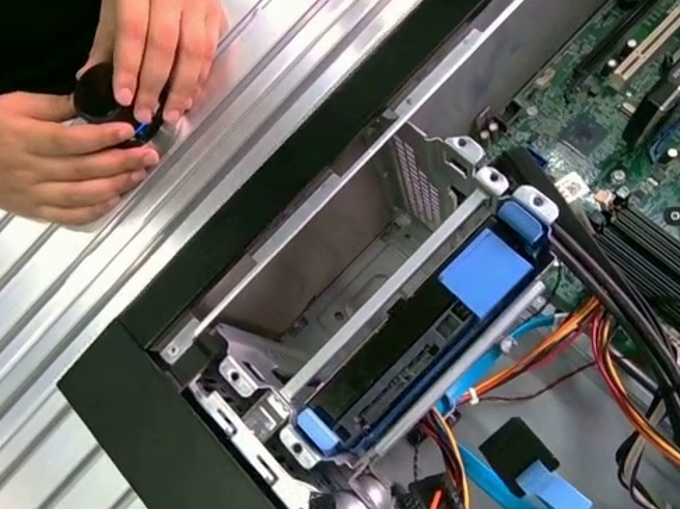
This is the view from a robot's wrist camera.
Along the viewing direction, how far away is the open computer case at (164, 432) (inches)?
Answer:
7.6 in
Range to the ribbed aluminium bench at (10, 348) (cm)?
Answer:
41.1 cm
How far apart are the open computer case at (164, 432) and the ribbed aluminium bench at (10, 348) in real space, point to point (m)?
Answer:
0.288 m
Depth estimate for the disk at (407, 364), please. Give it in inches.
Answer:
7.9 in
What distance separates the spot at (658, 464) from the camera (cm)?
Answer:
30.9 cm
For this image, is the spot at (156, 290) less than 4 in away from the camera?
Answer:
Nope
